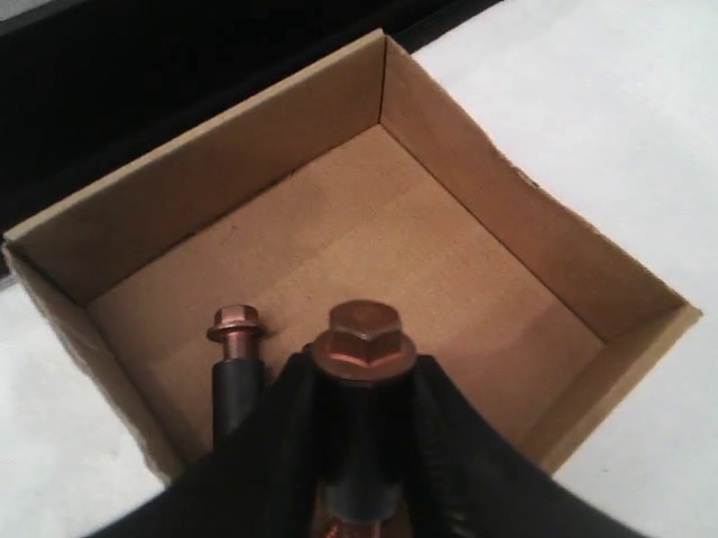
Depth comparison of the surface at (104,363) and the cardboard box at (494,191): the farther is the cardboard box at (494,191).
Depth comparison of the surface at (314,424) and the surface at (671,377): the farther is the surface at (671,377).
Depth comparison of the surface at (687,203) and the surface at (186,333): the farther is the surface at (687,203).
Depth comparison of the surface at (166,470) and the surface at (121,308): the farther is the surface at (121,308).
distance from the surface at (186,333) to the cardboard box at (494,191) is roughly 12 cm
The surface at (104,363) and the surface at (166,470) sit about 4 cm from each other.
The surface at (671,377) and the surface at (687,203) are 8 cm apart.
